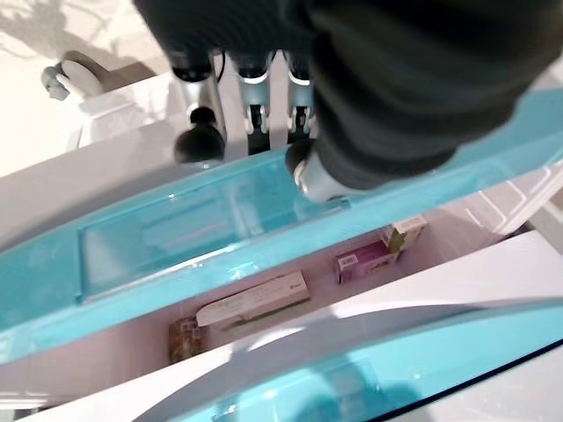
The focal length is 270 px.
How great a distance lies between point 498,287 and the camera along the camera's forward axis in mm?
157

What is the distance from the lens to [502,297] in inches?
6.04

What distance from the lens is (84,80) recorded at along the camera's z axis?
1.679 feet

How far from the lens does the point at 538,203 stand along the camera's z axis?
18.3cm

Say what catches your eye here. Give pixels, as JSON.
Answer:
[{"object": "pink box", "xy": [363, 260]}]

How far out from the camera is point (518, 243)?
0.557 ft
